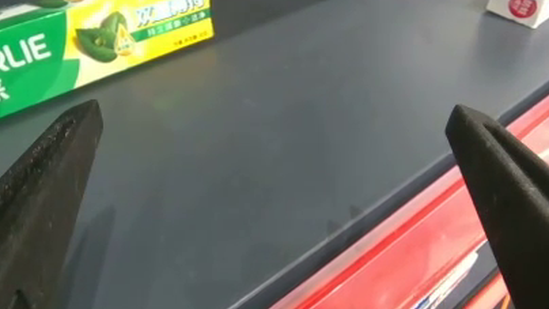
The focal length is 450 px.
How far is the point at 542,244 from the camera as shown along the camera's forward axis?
0.295 feet

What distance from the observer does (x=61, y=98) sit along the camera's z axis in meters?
0.236

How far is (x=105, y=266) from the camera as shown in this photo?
16.2 centimetres

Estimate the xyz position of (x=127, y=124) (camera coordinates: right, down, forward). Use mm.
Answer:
(-74, -15, 219)

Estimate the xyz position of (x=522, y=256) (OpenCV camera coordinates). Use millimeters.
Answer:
(50, 21, 96)

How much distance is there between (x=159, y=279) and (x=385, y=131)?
133 millimetres

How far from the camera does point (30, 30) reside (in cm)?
20.9

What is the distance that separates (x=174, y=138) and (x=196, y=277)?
7.6cm

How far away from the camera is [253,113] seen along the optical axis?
0.763 ft

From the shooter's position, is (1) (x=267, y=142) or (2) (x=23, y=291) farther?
(1) (x=267, y=142)

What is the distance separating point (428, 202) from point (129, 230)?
124 millimetres

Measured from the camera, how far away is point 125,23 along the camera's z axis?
0.784 feet

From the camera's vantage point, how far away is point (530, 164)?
0.104 metres

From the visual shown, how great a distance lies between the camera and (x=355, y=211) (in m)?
0.190

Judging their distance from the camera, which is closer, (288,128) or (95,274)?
(95,274)

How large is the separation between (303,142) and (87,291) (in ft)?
0.383

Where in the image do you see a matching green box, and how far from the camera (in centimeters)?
[27,64], 21.5 centimeters
